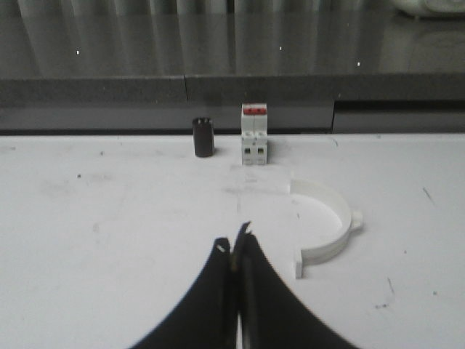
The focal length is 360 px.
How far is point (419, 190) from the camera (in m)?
0.435
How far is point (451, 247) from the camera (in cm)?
35.0
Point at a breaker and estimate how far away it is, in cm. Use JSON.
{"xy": [254, 114], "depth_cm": 47.6}
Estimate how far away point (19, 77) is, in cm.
55.6
